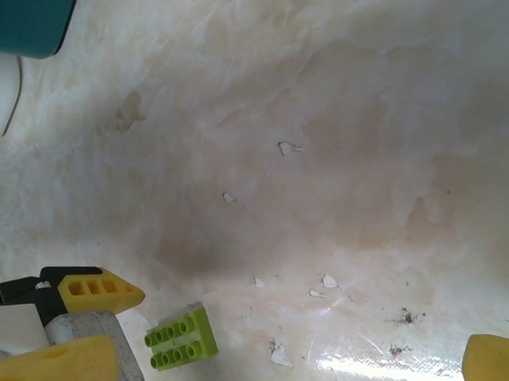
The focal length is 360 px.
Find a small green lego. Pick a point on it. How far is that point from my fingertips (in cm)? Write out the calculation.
Where the fingertips would meet: pixel (290, 353), depth ≈ 9.3 cm
Small green lego: pixel (183, 341), depth ≈ 23.9 cm
Forward = object depth - fingertip depth = 23.9 - 9.3 = 14.6 cm
Right of the fingertips ≈ -7.2 cm
Down from the fingertips ≈ 4.7 cm
Distance = sqrt(forward^2 + right^2 + down^2) = sqrt(14.6^2 + (-7.2)^2 + 4.7^2) = 16.9 cm
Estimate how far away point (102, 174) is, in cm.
31.0
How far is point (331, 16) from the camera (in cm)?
16.5
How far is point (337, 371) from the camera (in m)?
0.177
